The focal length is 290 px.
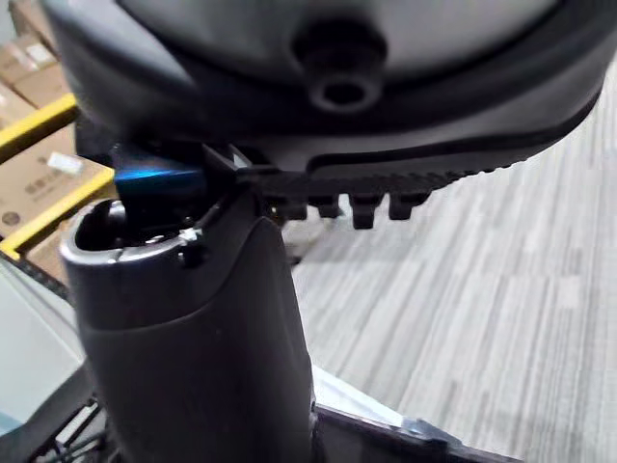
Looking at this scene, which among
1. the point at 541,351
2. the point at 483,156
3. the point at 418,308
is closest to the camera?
the point at 483,156

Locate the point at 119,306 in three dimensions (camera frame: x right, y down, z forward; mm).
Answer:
(-34, 12, 50)

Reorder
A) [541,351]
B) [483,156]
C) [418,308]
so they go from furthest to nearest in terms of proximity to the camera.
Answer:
1. [418,308]
2. [541,351]
3. [483,156]

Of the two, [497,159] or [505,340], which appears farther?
[505,340]

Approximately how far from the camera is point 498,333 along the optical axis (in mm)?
652

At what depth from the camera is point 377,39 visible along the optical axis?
0.147ft

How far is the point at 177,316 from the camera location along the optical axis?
5.2 centimetres

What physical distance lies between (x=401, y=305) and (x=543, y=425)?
0.408 m

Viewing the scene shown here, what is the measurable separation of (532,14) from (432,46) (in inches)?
0.60

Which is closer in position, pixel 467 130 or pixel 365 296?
pixel 467 130

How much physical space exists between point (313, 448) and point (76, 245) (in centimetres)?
8.9

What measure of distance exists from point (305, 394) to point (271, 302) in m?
0.031

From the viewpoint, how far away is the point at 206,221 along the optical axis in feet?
0.181

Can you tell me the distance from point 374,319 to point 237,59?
2.984ft

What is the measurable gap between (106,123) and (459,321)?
81.6cm

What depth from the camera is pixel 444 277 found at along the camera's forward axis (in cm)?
84.0

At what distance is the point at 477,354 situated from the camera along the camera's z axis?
649 mm

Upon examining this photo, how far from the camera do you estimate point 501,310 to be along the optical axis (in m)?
0.686

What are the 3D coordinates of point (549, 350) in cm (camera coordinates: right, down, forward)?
(46.3, 22.4, 57.2)

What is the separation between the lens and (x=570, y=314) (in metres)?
0.594

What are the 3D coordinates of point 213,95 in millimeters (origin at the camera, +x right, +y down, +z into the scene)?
(-17, -24, 51)

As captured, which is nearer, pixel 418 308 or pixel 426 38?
pixel 426 38

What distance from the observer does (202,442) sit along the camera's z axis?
0.063 meters
